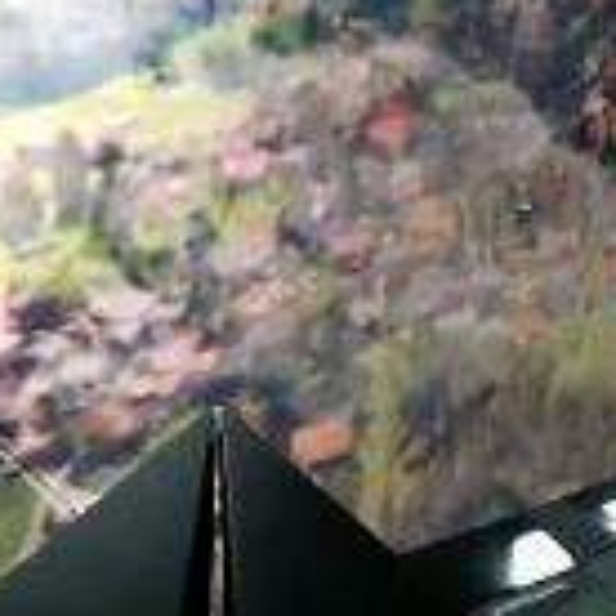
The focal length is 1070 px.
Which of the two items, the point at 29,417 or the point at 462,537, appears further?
the point at 462,537

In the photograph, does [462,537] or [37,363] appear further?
[462,537]

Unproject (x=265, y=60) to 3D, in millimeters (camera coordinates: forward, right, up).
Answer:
(404, -16, 94)

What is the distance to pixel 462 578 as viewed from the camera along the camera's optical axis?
0.534 m

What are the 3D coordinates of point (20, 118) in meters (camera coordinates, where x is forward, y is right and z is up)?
(0.353, -0.097, 0.064)

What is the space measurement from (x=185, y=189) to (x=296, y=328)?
8.0cm

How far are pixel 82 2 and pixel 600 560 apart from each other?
41.0cm

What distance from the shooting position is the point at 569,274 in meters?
0.527

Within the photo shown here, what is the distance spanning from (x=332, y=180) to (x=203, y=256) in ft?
0.213

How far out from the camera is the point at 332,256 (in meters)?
0.443

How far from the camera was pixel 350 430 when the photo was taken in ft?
1.539

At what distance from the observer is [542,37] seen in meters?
0.482

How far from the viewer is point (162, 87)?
0.382 metres

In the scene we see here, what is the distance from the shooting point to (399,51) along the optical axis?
0.439 m

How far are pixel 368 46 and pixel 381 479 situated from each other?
0.624 feet

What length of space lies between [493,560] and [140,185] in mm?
279

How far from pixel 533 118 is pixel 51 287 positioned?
23.7cm

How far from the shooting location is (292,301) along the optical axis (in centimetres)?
43.6

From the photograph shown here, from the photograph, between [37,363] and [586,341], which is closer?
[37,363]

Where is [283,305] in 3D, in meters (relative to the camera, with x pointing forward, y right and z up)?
(0.434, -0.010, 0.001)

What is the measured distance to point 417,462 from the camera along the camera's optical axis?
49.7cm
